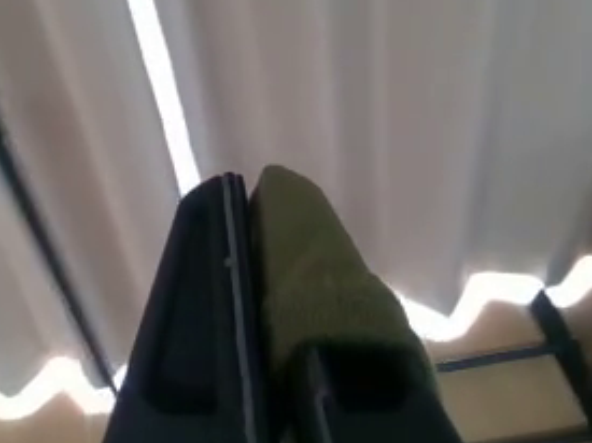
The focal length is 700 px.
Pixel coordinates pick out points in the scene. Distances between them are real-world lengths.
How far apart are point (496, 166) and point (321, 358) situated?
1.058 meters

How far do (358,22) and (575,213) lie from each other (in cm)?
56.0

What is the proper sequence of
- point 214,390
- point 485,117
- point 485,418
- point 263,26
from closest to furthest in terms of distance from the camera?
point 214,390, point 263,26, point 485,117, point 485,418

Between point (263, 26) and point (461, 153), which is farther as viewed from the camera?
point (461, 153)

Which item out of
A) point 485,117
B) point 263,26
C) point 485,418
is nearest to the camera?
point 263,26

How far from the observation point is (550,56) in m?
0.973

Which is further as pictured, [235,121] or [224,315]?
[235,121]

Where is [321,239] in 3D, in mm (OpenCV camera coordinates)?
(3, 3, 103)

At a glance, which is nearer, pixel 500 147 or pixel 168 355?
pixel 168 355

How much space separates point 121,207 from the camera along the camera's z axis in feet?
3.361

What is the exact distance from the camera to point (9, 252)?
102.2 cm

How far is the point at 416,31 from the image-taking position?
88.0 cm

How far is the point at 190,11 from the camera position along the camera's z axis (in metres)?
0.768

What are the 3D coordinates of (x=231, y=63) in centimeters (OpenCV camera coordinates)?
(-8.1, -19.2, 85.7)

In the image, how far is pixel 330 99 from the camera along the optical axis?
898mm

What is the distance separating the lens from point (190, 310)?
90mm

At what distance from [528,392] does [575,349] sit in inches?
4.41

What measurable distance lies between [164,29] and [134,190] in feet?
0.929

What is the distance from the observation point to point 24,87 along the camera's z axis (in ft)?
2.697

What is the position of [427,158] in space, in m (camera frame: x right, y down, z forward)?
(0.177, -0.089, 1.027)

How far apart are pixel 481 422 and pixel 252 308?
120.9 cm

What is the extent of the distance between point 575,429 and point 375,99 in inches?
25.28

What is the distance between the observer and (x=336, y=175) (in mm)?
1000
